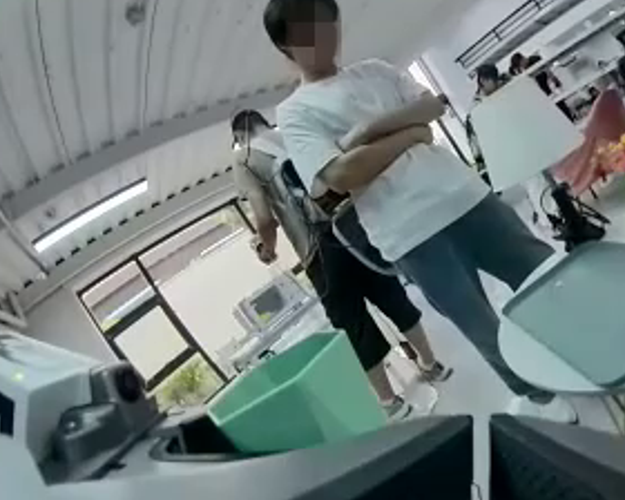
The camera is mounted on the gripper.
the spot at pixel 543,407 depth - 94 cm
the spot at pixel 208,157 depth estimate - 457 cm
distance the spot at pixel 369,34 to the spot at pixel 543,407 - 393 cm
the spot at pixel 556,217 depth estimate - 56 cm
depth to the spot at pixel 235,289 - 524 cm
